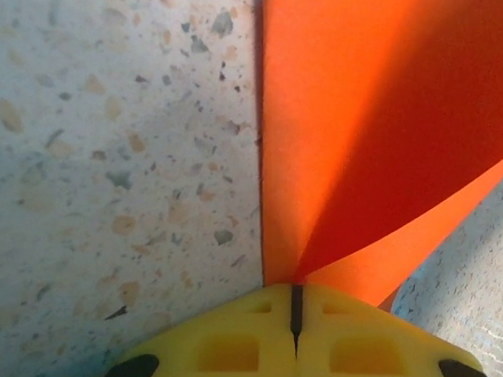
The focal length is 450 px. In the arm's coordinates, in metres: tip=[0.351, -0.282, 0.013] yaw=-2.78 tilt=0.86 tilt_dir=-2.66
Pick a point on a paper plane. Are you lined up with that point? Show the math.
Paper plane: pixel (383, 122)
Spot straight below the gripper: (285, 300)
Error right in the picture ~ 0.023 m
Error up in the picture ~ 0.036 m
Picture right, in the arm's axes = (cos(yaw), sin(yaw)) = (cos(-2.78), sin(-2.78)) = (-0.935, -0.354)
Picture up, in the arm's axes = (-sin(yaw), cos(yaw)) = (0.354, -0.935)
Move = error right * picture right + error up * picture up = 0.023 * (-0.935, -0.354) + 0.036 * (0.354, -0.935) = (-0.009, -0.042) m
Target = tip + move = (0.351, -0.282) + (-0.009, -0.042) = (0.342, -0.324) m
Length of the move = sqrt((-0.009)**2 + (-0.042)**2) = 0.043 m
Lined up (within 0.02 m)? 0.043 >= 0.02, so no
